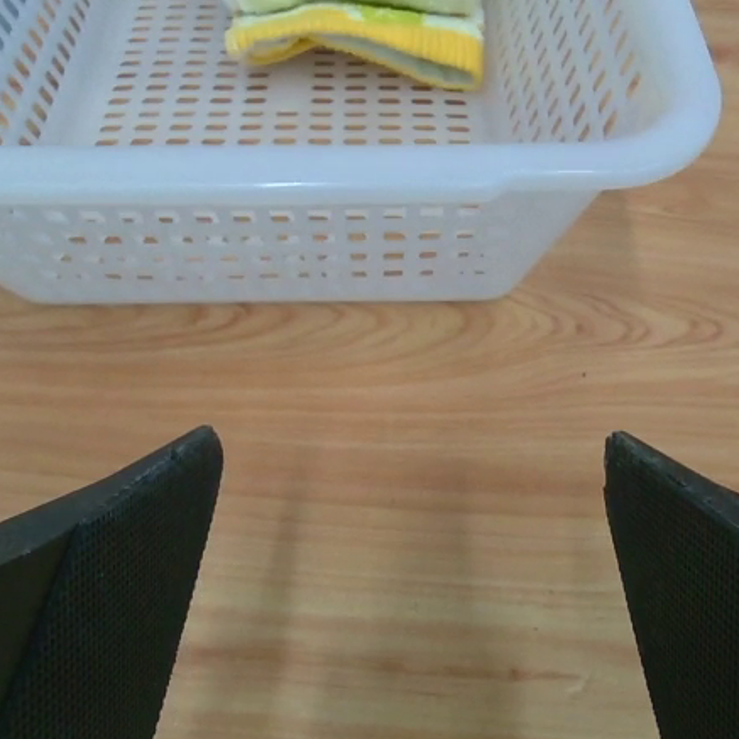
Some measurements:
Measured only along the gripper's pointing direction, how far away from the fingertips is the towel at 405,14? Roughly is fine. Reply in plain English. The fingertips would draw even with the towel at 405,14 after a forward move of 24 cm.
